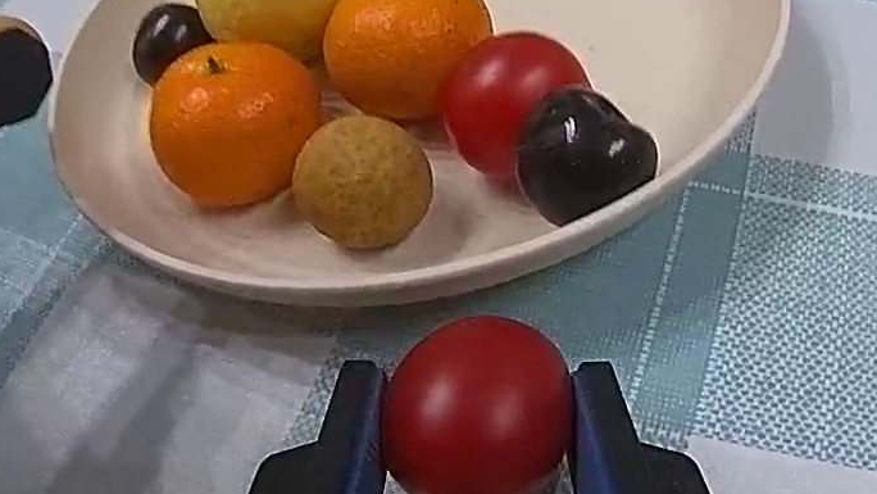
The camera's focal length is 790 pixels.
The small brown fruit @ (362, 176): which way does the dark fruit @ (582, 153) have to move to get there, right or left? left
Which way in the image, up or down, should the robot move the dark fruit @ (582, 153) to put it at the red tomato @ (476, 408)? down
Is the small brown fruit @ (362, 176) less wide than 10 mm? nope
Is the measured width of the dark fruit @ (582, 153) below 40 mm? yep
The small brown fruit @ (362, 176) needs to end up where the red tomato @ (476, 408) is; how far left/right, up/down and forward/back should it go by the camera's axes? 23 mm right, 34 mm down, 46 mm back
